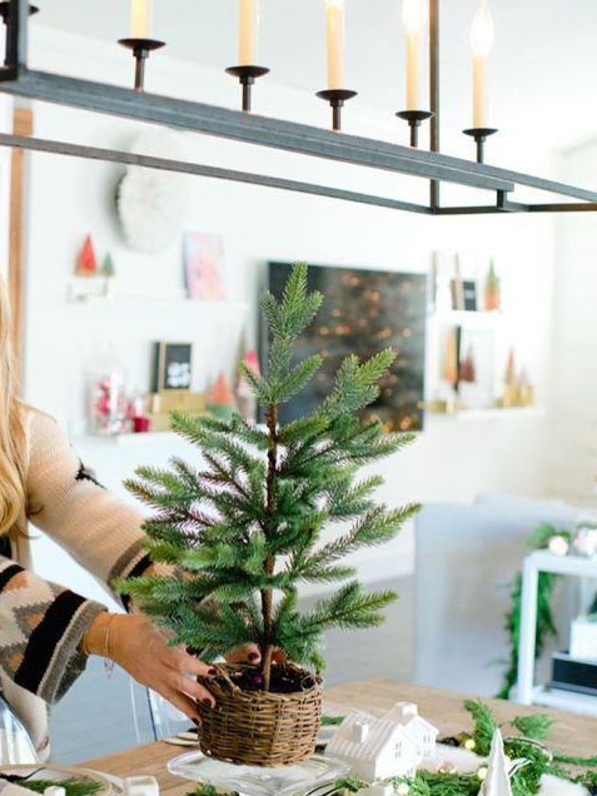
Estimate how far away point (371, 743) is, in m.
1.98
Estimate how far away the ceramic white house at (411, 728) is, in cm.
209.8
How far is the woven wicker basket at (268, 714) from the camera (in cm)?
170.7
